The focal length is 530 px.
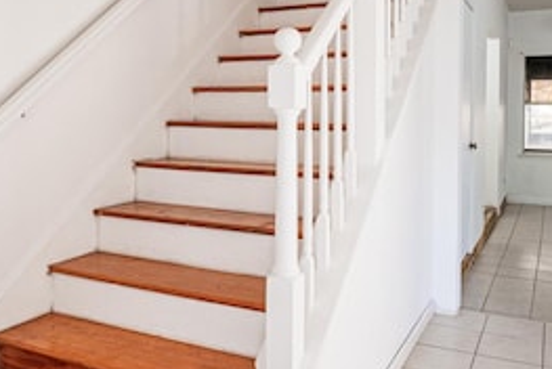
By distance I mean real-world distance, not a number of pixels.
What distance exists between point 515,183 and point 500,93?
4.96 ft

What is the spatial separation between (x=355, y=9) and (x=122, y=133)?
48.7 inches

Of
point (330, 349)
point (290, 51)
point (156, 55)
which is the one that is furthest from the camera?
point (156, 55)

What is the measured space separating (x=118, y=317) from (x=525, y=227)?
505cm

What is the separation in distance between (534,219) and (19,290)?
19.1ft

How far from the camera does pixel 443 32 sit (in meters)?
3.05

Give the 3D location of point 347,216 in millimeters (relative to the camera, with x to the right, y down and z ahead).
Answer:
(268, 107, 2008)

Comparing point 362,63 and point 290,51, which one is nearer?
point 290,51

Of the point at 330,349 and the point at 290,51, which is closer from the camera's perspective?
the point at 290,51

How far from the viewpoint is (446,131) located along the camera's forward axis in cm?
313

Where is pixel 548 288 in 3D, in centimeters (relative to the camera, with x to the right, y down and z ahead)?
(193, 70, 383)

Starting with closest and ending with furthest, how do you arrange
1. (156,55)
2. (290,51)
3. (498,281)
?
(290,51) < (156,55) < (498,281)

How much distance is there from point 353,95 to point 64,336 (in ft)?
4.49

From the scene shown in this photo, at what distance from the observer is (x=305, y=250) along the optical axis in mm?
1687

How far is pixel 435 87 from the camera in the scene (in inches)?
122

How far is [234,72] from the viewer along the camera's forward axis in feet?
9.99

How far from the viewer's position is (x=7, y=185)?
2015mm

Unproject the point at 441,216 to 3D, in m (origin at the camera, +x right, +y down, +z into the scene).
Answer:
(0.99, 0.17, 3.21)

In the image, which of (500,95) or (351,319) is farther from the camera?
(500,95)

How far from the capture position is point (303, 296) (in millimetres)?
1606

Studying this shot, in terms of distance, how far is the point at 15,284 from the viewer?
2084mm

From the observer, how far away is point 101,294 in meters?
2.09

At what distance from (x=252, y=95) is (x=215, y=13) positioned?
2.34ft
